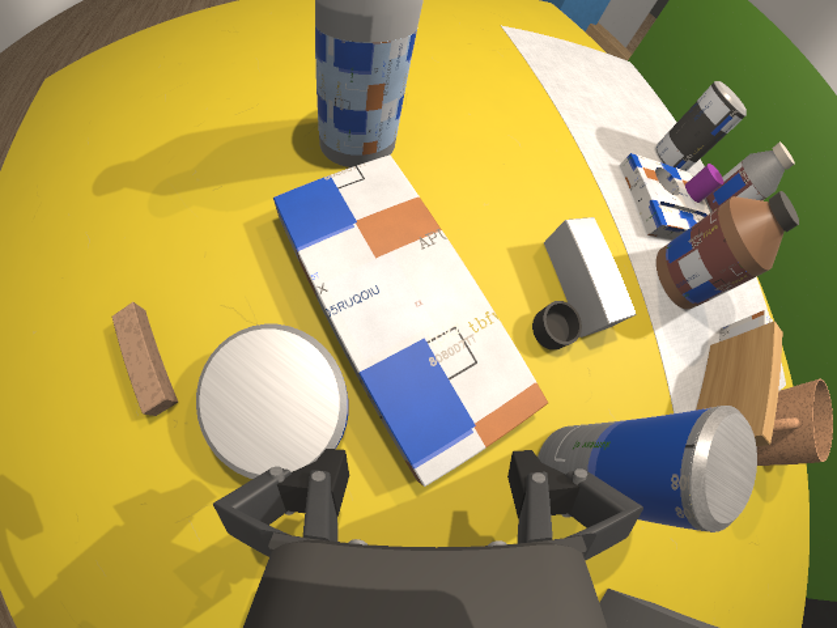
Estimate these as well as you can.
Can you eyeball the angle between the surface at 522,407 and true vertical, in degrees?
Approx. 90 deg.
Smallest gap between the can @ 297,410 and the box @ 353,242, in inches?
Approx. 0.3 inches.
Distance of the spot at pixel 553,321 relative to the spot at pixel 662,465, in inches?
Approx. 5.8 inches.
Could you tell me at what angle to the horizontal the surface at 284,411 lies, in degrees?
Approx. 0 deg.
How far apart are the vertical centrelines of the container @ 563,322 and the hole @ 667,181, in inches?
Approx. 9.6 inches.
